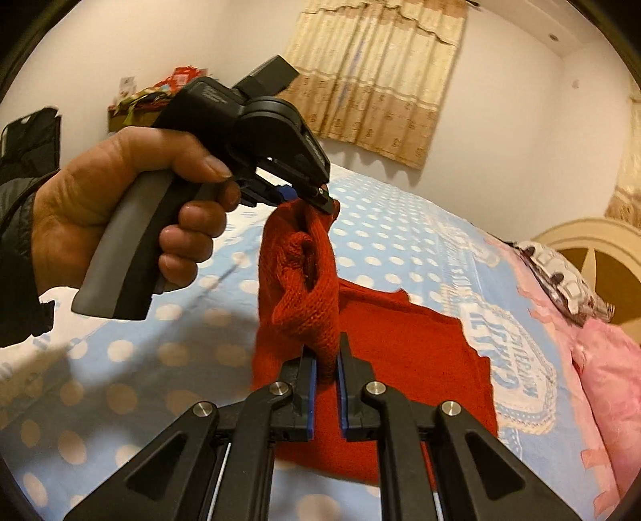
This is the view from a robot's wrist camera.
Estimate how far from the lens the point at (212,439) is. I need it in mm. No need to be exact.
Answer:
~57 mm
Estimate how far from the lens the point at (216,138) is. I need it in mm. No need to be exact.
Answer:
~113 mm
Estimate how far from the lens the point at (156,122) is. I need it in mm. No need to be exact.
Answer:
~94 mm
